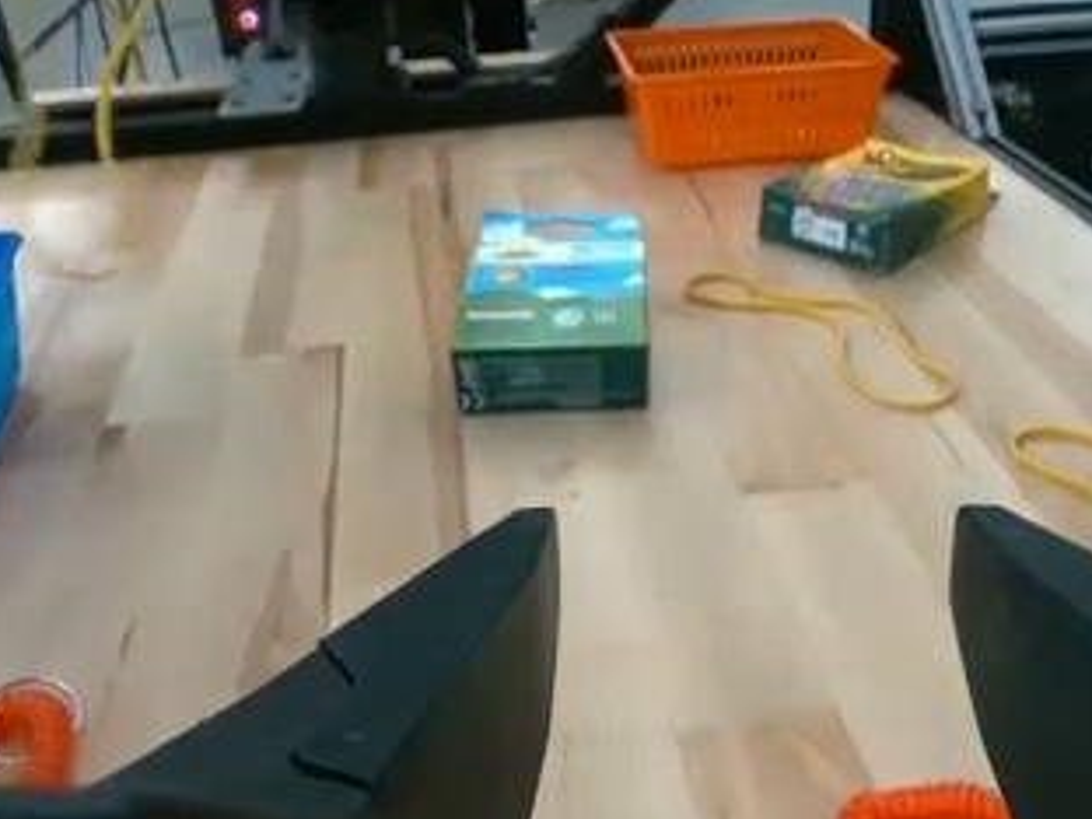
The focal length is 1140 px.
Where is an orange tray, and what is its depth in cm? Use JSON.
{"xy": [747, 92], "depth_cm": 63.9}
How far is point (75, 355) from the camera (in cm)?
47.2
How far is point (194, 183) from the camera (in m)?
0.657
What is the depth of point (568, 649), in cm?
31.4
